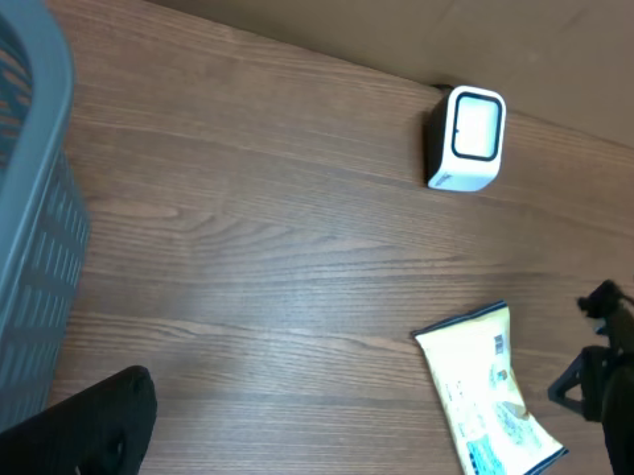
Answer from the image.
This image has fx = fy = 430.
Query: Find: distance between gripper tips and the basket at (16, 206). I need it in cm. Round it. Leave out the unit.
Result: 20
